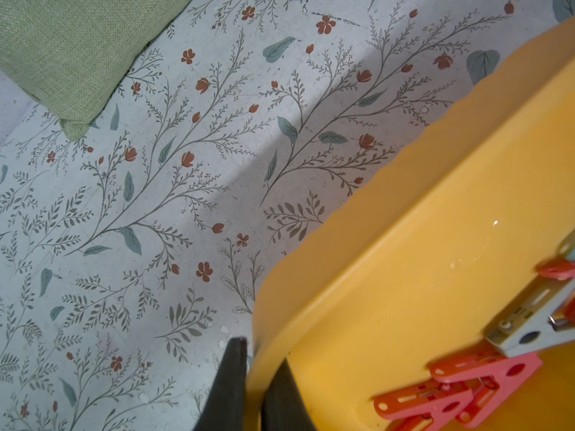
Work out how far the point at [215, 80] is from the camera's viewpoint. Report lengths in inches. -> 9.4 inches.
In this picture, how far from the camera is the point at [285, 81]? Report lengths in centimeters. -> 22.3 centimeters.
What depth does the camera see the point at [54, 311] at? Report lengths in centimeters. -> 24.5 centimeters.
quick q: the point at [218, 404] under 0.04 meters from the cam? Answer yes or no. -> No.
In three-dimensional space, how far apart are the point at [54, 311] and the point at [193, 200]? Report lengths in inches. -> 8.1 inches.
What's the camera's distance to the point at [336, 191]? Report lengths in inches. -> 7.9 inches.
